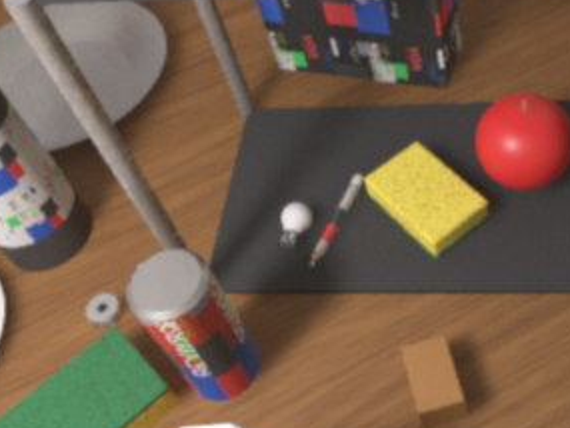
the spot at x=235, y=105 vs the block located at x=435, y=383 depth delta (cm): 24.5
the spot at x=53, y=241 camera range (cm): 72.6
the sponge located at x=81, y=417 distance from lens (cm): 62.4
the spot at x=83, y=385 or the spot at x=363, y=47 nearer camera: spot at x=83, y=385
